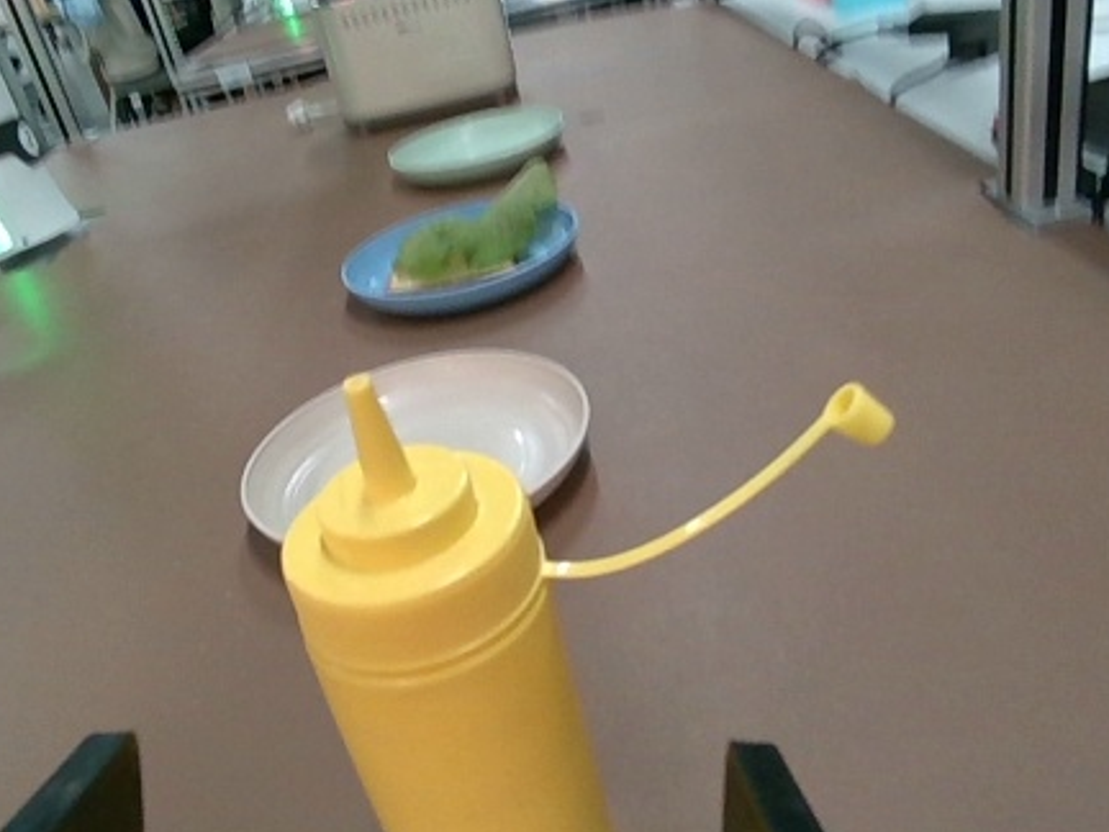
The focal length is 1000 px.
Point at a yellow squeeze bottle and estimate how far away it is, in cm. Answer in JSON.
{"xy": [412, 563], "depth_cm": 21.8}
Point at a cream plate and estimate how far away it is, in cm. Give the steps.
Location: (429, 157)
Edges: (392, 168), (564, 125)
Apparent size = √((564 − 392)² + (168 − 125)²) = 177 px
Actual size ≈ 19.3 cm
Distance from the camera = focal length × actual size ÷ apparent size = 1000 × 19.3 ÷ 177 = 109.0 cm
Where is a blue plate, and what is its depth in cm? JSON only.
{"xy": [365, 273], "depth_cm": 82.1}
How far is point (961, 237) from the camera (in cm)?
68.5
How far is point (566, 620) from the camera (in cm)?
43.7
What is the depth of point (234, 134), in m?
1.543
